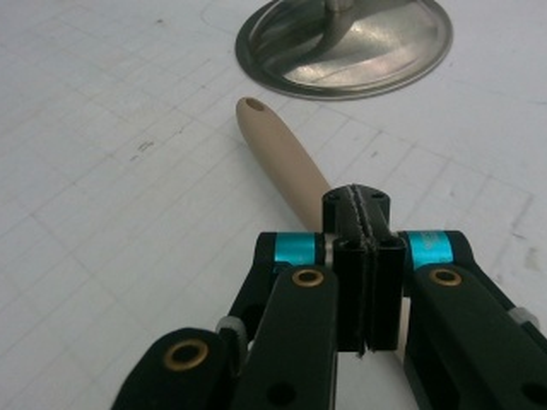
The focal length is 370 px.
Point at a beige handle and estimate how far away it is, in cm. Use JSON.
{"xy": [286, 161], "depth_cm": 16.9}
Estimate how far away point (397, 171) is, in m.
0.179
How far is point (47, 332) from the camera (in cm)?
14.9
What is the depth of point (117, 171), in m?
0.199
